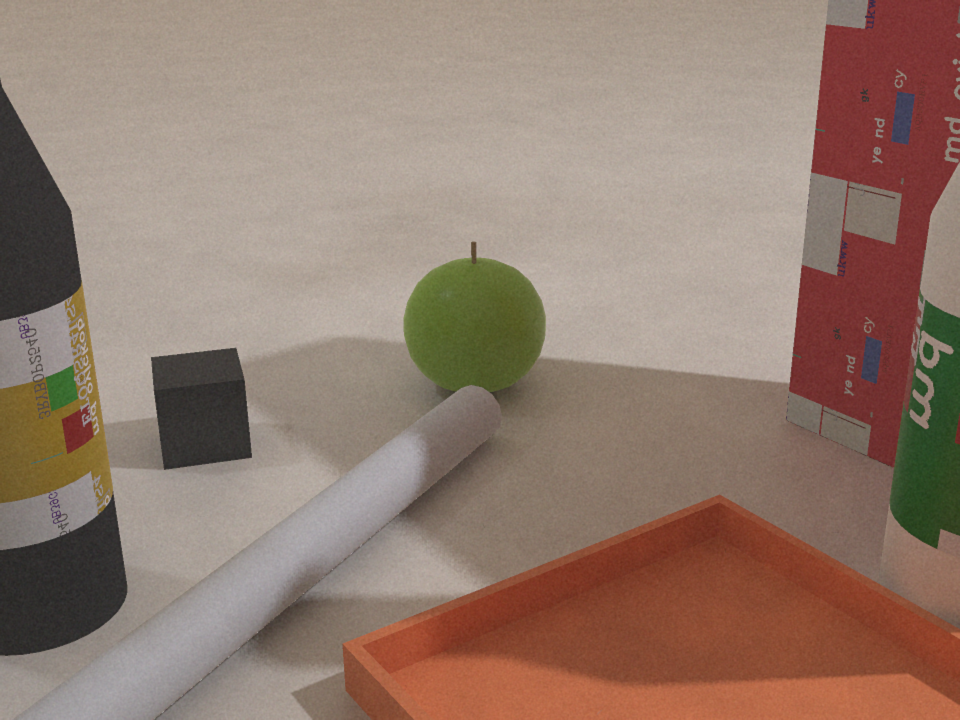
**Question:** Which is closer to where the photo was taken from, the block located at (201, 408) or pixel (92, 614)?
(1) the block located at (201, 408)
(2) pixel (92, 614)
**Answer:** 2

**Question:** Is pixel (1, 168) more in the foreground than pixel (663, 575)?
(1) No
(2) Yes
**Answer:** 2

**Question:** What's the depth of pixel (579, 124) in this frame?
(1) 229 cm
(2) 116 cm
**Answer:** 2

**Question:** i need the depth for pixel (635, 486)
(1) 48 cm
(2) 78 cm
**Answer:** 1

